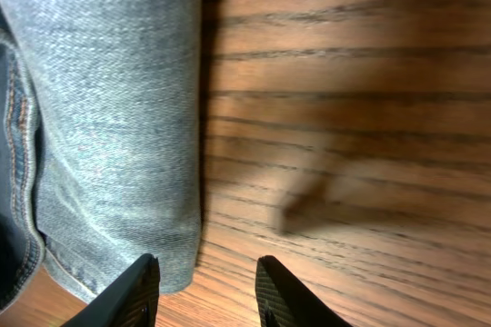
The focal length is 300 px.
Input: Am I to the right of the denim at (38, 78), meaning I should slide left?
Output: yes
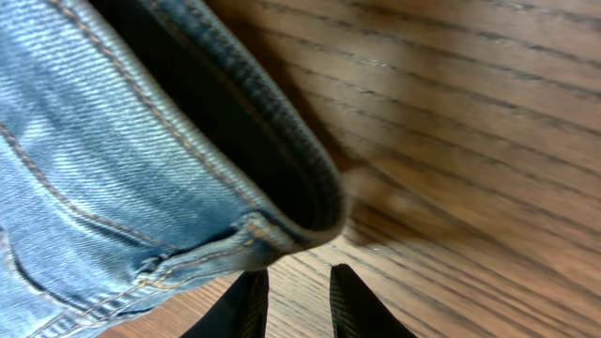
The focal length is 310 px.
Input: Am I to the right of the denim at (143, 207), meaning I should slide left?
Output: yes
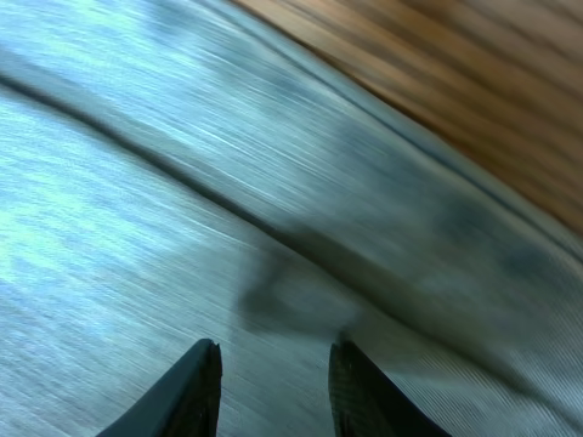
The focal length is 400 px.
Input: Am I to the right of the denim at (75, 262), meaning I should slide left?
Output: yes
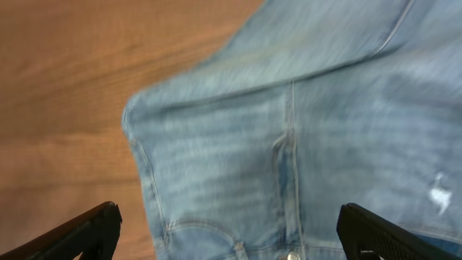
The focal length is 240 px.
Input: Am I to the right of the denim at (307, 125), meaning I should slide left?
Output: no
